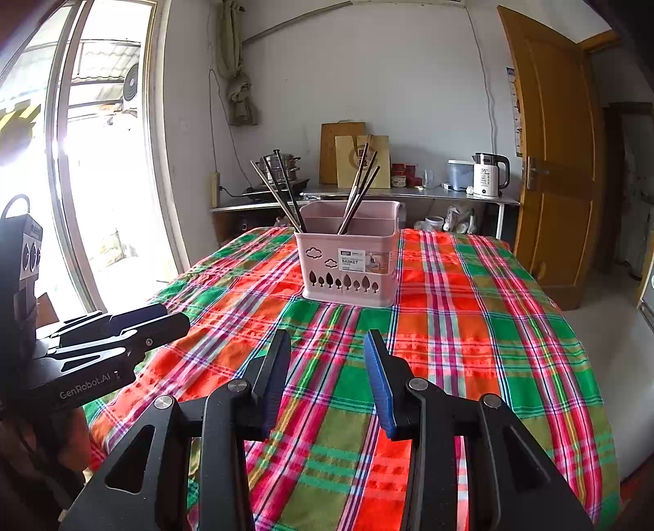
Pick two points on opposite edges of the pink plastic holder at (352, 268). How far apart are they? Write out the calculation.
Actual size ≈ 14.5 cm
Edges: (298, 252), (397, 254)
Size in pixels = sqrt((397 - 298)^2 + (254 - 252)^2) = 99 px
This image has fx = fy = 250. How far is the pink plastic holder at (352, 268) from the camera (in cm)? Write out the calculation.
Distance = focal length * actual size / size in pixels = 250 * 14.5 / 99 = 36.6 cm
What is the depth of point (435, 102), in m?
1.254
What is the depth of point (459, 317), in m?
0.314
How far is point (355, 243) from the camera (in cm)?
33.6
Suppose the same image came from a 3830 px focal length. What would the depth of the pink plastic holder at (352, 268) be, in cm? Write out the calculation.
Distance = focal length * actual size / size in pixels = 3830 * 14.5 / 99 = 561.0 cm
